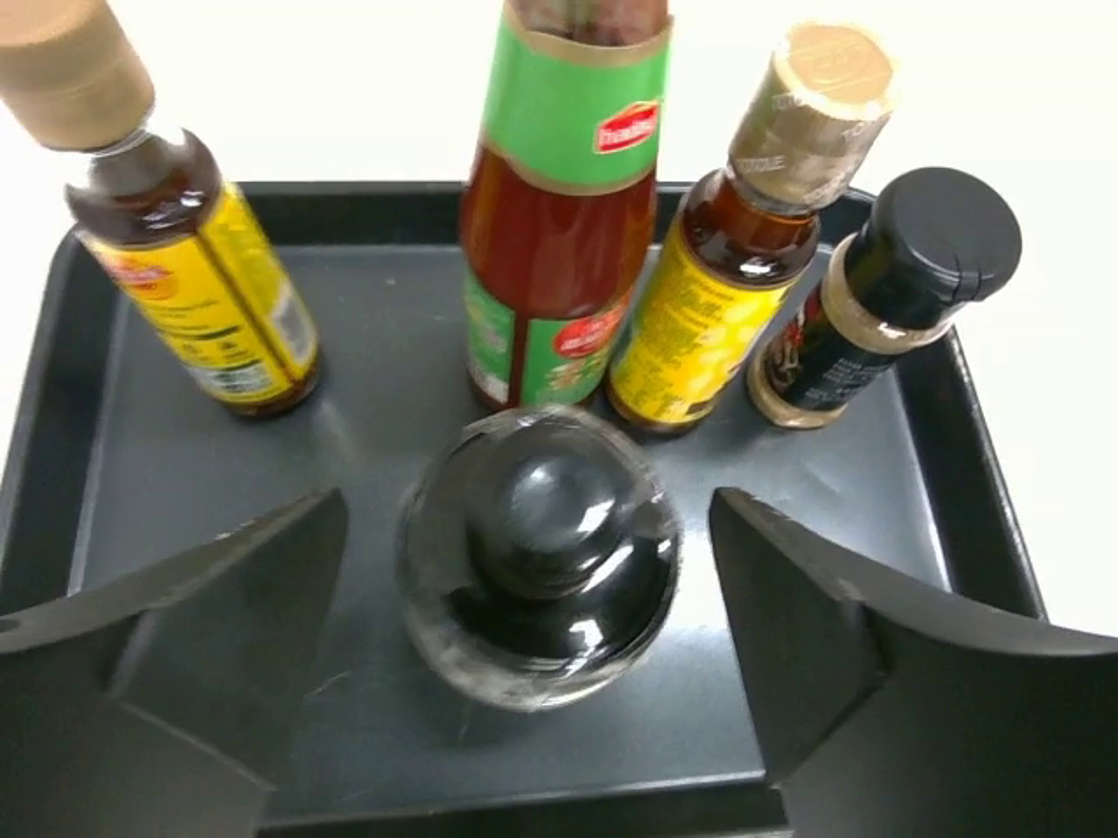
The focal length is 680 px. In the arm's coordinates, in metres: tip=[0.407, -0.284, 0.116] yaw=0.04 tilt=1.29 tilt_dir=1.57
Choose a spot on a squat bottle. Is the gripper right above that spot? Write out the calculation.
Squat bottle: at (533, 559)
Spot straight below the gripper: (498, 587)
Gap right in the picture ≈ -0.001 m
Gap up in the picture ≈ -0.019 m, after correcting for the viewing angle (in raw pixels, the point is above the landing spot)
Picture right, in the arm's axes = (cos(yaw), sin(yaw)) = (cos(0.04), sin(0.04)) = (0.999, 0.040)
Picture up, in the arm's axes = (-sin(yaw), cos(yaw)) = (-0.040, 0.999)
Move = gap right × picture right + gap up × picture up = -0.001 × (0.999, 0.040) + (-0.019) × (-0.040, 0.999) = (0.000, -0.019) m
Goal = tip + move = (0.407, -0.284) + (0.000, -0.019) = (0.407, -0.303) m
Length of the move = √(0.000² + (-0.019)²) = 0.019 m
Lined up (within 0.02 m)? 0.019 < 0.02, so yes
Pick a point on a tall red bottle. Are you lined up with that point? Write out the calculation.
Tall red bottle: at (559, 227)
Spot straight below the gripper: (498, 587)
Gap right in the picture ≈ 0.005 m
Gap up in the picture ≈ 0.058 m
Picture right, in the arm's axes = (cos(yaw), sin(yaw)) = (cos(0.04), sin(0.04)) = (0.999, 0.040)
Picture up, in the arm's axes = (-sin(yaw), cos(yaw)) = (-0.040, 0.999)
Move = gap right × picture right + gap up × picture up = 0.005 × (0.999, 0.040) + 0.058 × (-0.040, 0.999) = (0.003, 0.058) m
Goal = tip + move = (0.407, -0.284) + (0.003, 0.058) = (0.410, -0.226) m
Length of the move = √(0.003² + 0.058²) = 0.058 m
Lined up (within 0.02 m)? 0.058 ≥ 0.02, so no
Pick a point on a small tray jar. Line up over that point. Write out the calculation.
Small tray jar: at (883, 288)
Spot straight below the gripper: (498, 587)
Gap right in the picture ≈ 0.099 m
Gap up in the picture ≈ 0.065 m
Picture right, in the arm's axes = (cos(yaw), sin(yaw)) = (cos(0.04), sin(0.04)) = (0.999, 0.040)
Picture up, in the arm's axes = (-sin(yaw), cos(yaw)) = (-0.040, 0.999)
Move = gap right × picture right + gap up × picture up = 0.099 × (0.999, 0.040) + 0.065 × (-0.040, 0.999) = (0.096, 0.069) m
Goal = tip + move = (0.407, -0.284) + (0.096, 0.069) = (0.503, -0.215) m
Length of the move = √(0.096² + 0.069²) = 0.118 m
Lined up already (within 0.02 m)? 0.118 ≥ 0.02, so no
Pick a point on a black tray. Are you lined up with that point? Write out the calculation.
Black tray: at (105, 489)
Spot straight below the gripper: (498, 587)
Gap right in the picture ≈ -0.140 m
Gap up in the picture ≈ 0.031 m
Picture right, in the arm's axes = (cos(yaw), sin(yaw)) = (cos(0.04), sin(0.04)) = (0.999, 0.040)
Picture up, in the arm's axes = (-sin(yaw), cos(yaw)) = (-0.040, 0.999)
Move = gap right × picture right + gap up × picture up = -0.140 × (0.999, 0.040) + 0.031 × (-0.040, 0.999) = (-0.141, 0.025) m
Goal = tip + move = (0.407, -0.284) + (-0.141, 0.025) = (0.266, -0.259) m
Length of the move = √((-0.141)² + 0.025²) = 0.143 m
Lined up (within 0.02 m)? 0.143 ≥ 0.02, so no
